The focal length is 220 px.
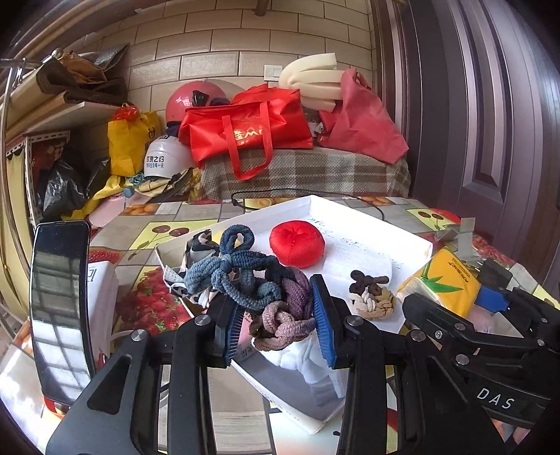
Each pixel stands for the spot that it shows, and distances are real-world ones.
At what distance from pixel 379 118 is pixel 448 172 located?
39.2cm

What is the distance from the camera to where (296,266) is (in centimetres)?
25.4

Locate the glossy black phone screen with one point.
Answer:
(60, 308)

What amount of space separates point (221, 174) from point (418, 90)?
0.796m

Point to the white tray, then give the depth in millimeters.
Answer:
(413,242), 278 millimeters

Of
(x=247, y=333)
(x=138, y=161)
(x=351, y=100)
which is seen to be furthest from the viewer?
(x=138, y=161)

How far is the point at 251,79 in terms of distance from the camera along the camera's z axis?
776 millimetres

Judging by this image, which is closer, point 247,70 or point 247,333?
point 247,333

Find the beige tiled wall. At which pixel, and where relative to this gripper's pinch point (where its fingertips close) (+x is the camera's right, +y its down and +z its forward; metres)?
[210, 63], offset (-0.293, -0.765, 0.580)

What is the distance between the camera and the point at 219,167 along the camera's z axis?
615mm

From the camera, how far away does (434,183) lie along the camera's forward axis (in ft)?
2.264

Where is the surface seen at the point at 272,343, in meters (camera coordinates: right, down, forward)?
(-0.002, 0.055, 0.094)

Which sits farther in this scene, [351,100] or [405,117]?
[405,117]

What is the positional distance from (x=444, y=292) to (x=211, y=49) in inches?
43.11

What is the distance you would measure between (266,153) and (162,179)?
1.234 ft

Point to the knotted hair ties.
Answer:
(245, 280)

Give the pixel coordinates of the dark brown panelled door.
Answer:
(490, 123)

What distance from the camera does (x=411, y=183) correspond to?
706mm

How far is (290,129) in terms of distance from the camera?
0.585m

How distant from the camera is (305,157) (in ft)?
2.060

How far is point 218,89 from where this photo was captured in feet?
2.134

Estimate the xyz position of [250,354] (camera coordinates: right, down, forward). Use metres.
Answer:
(-0.022, 0.102, 0.154)
